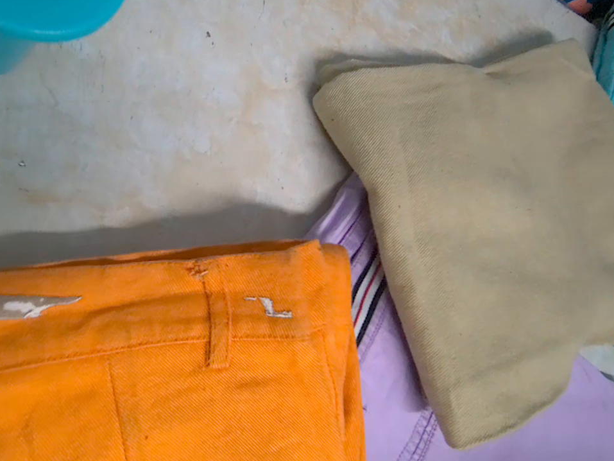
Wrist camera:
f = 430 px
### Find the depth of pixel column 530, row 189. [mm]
Approx. 389 mm

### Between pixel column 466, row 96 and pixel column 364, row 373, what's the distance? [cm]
Approx. 21 cm

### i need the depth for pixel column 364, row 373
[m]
Approx. 0.28 m

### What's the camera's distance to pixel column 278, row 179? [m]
Approx. 0.30 m

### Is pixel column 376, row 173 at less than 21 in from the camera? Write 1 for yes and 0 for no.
1

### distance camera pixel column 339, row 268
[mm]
Approx. 256 mm

